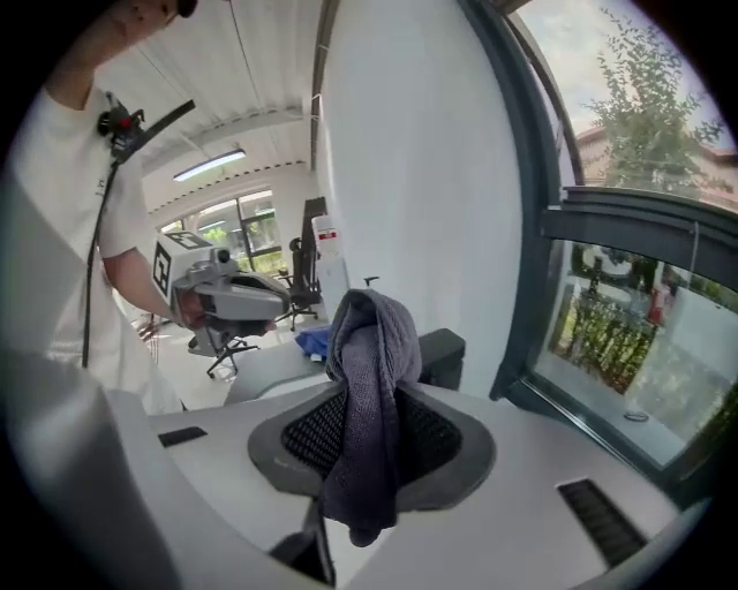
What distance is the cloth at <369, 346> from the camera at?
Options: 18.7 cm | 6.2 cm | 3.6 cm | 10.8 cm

10.8 cm

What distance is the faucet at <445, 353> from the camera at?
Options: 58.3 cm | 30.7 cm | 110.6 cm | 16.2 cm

16.2 cm

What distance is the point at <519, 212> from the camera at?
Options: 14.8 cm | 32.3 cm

32.3 cm

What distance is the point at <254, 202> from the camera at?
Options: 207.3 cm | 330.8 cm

330.8 cm

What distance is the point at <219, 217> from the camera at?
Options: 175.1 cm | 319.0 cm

319.0 cm

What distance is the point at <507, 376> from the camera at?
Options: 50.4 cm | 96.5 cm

50.4 cm

